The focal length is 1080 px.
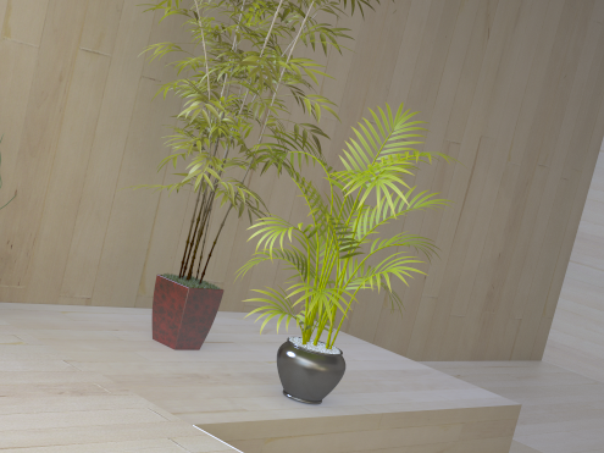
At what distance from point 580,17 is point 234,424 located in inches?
183

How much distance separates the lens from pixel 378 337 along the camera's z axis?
6.42 meters

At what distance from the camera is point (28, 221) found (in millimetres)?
4362

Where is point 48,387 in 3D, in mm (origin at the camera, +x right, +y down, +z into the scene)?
(-803, 511, 3362)

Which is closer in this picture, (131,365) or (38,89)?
(131,365)

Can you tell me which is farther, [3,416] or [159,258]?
[159,258]

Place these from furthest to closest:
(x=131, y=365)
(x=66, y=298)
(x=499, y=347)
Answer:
(x=499, y=347), (x=66, y=298), (x=131, y=365)

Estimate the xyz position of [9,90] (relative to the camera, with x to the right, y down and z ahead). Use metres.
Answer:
(-1.15, -0.53, 4.14)

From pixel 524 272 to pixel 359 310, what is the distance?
174cm

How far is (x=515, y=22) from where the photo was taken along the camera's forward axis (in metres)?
6.67

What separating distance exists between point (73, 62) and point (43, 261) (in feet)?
2.76

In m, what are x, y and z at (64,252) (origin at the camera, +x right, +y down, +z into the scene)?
(-1.01, 0.11, 4.53)

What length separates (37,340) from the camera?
391 cm

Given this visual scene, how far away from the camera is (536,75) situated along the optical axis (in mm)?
6985

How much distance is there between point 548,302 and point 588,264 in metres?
0.38

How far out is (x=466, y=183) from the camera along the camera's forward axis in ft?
22.0

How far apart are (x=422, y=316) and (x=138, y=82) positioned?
2.79m

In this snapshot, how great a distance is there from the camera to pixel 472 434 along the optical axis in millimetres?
4695

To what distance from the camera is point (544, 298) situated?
25.6ft

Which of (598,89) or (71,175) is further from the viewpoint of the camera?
(598,89)

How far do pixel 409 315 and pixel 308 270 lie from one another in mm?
2739

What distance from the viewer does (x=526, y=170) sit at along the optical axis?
718 cm

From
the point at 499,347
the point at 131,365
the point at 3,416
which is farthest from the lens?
the point at 499,347
